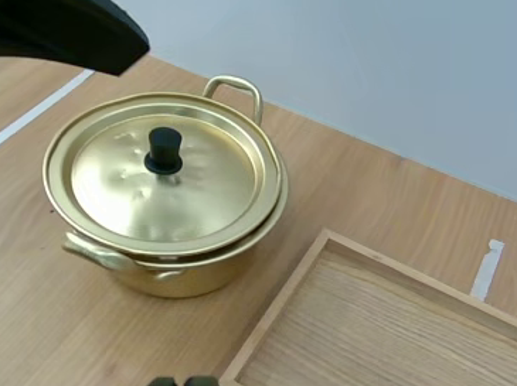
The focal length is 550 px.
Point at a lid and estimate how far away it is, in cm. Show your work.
Position in the image: (159, 176)
Opposite edges: (44, 175), (281, 175)
Apparent size = 281 − 44 = 237 px
Physical size ≈ 16.8 cm
Depth = focal length × physical size / apparent size = 550 × 16.8 / 237 = 39.0 cm
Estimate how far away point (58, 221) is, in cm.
45.9
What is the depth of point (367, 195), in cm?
49.6
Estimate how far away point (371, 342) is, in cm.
39.4
